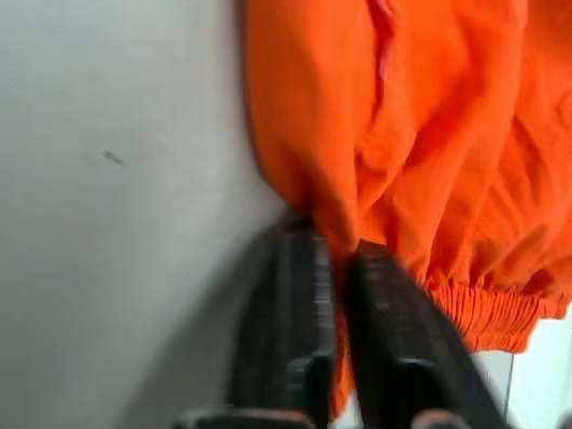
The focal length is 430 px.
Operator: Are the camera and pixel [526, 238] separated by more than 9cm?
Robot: Yes.
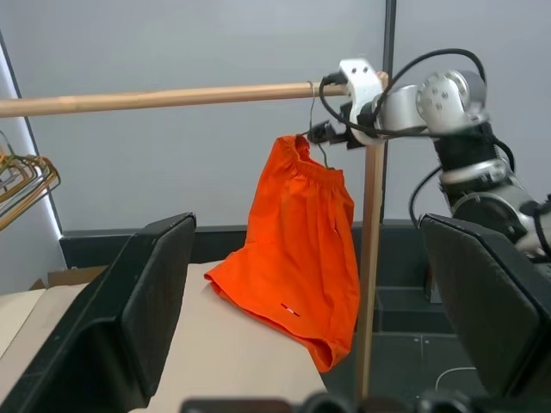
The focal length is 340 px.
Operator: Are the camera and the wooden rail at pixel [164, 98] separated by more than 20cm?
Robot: Yes.
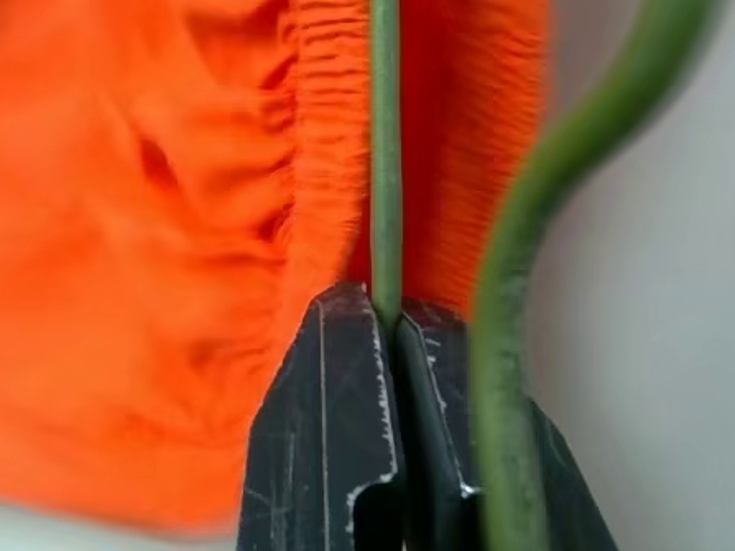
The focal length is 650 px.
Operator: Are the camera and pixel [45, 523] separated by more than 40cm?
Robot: No.
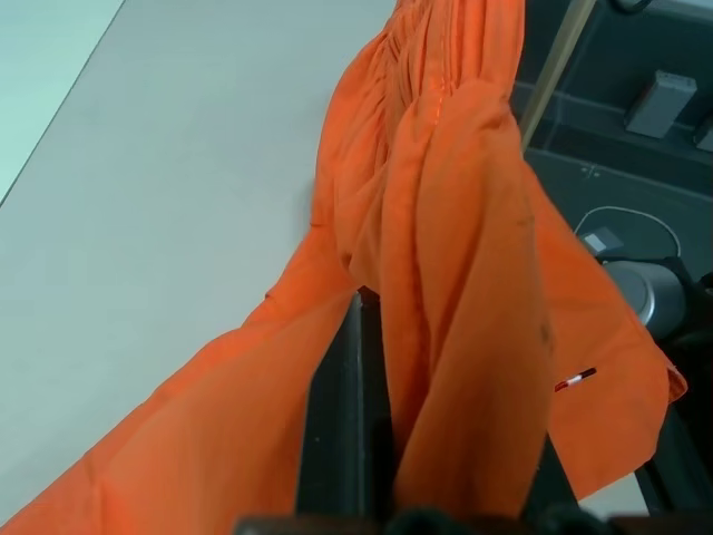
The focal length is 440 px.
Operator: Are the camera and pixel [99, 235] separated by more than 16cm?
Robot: Yes.
